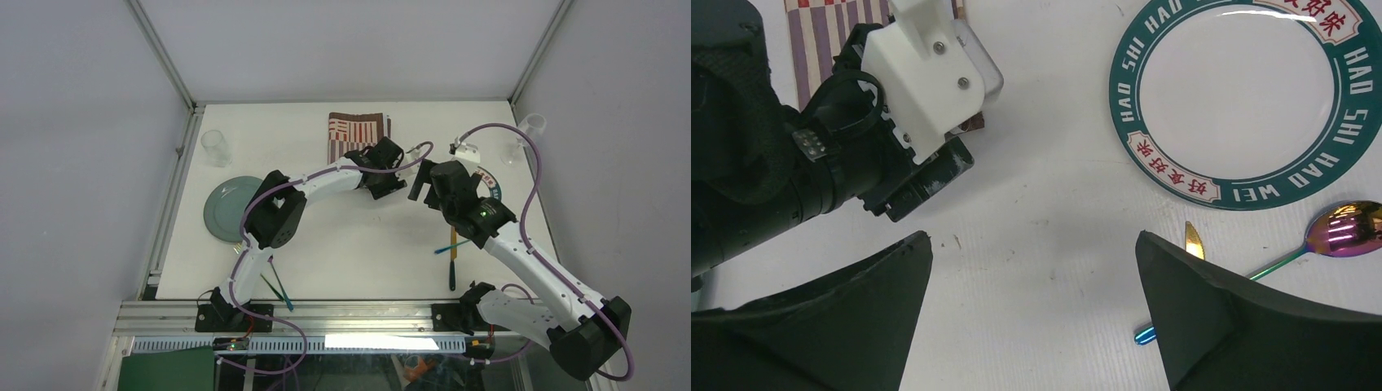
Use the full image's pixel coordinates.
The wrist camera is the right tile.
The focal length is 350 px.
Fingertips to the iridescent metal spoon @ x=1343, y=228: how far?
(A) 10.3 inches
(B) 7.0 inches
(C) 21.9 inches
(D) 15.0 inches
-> (A) 10.3 inches
